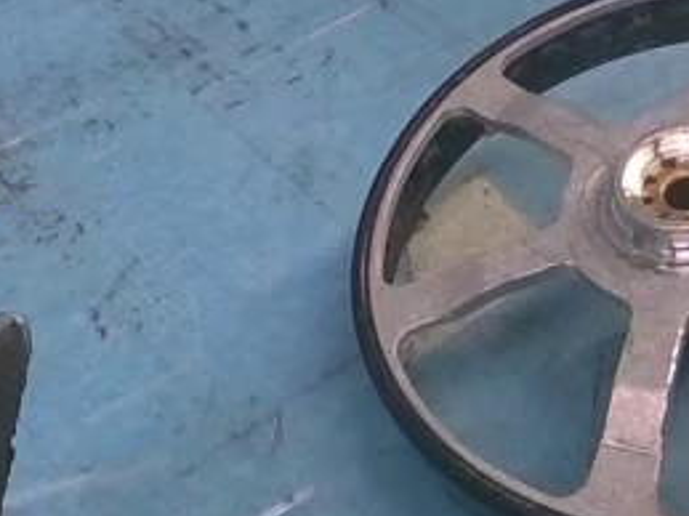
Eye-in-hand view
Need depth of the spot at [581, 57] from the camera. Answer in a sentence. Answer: The distance between the camera and the spot at [581, 57] comes out to 159 millimetres.
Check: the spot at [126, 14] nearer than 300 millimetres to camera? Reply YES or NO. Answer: YES
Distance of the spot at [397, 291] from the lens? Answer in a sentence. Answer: Seen from the camera, the spot at [397, 291] lies at a depth of 134 millimetres.
